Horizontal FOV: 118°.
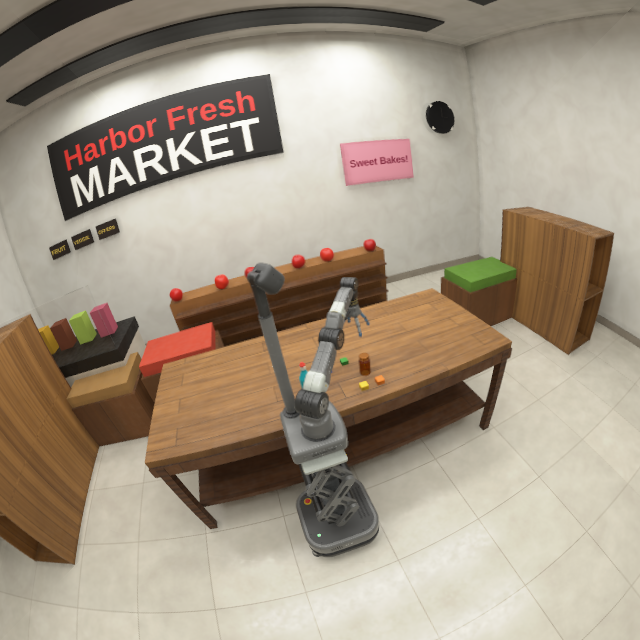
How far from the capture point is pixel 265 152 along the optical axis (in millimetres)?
3526

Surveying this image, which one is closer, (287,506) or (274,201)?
(287,506)

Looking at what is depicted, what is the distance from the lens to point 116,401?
2.415 m

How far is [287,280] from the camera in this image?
348.6cm

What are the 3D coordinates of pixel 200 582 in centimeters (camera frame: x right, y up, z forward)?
(-78.8, -173.0, 142.3)

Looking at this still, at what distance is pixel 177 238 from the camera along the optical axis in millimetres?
3713

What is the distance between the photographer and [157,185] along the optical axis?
332.8cm

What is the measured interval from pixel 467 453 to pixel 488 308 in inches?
74.46

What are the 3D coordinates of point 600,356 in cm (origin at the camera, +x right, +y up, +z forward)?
(320.1, -41.7, 250.8)

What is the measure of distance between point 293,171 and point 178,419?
10.980 feet

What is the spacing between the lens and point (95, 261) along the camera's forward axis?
3.448m

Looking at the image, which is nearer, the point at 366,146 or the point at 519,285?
the point at 519,285

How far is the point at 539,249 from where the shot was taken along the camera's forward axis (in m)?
2.775

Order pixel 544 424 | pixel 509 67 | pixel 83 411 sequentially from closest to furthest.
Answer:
1. pixel 544 424
2. pixel 83 411
3. pixel 509 67

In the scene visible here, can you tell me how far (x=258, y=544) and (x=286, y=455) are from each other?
2.258 ft

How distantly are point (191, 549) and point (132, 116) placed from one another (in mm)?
4509

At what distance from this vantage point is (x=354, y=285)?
1.356 m

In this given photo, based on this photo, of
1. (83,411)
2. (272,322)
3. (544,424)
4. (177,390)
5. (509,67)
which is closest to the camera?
(272,322)

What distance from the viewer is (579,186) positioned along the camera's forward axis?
2754mm

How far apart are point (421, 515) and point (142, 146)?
15.320 ft

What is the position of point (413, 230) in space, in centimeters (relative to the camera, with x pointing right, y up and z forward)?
(149.0, 142.7, 466.3)

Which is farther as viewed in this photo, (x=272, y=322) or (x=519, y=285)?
(x=519, y=285)

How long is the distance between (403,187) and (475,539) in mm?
4437
